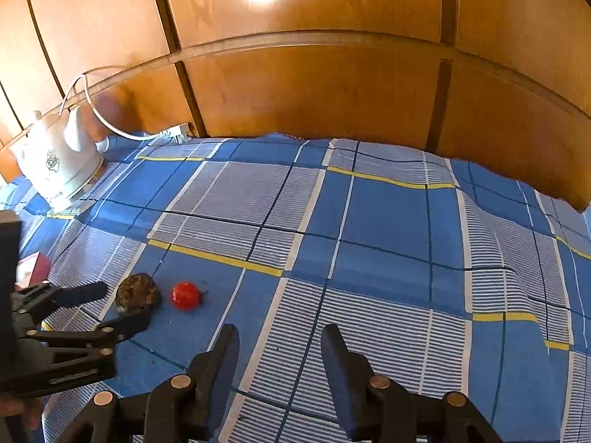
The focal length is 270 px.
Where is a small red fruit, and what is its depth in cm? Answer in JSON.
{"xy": [185, 294], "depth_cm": 22.0}
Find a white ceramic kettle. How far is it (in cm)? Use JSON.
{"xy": [68, 172], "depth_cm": 33.9}
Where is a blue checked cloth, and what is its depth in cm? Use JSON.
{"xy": [468, 281], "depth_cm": 20.5}
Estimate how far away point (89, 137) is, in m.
0.360
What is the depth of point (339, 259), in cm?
24.0
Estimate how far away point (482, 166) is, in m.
0.305
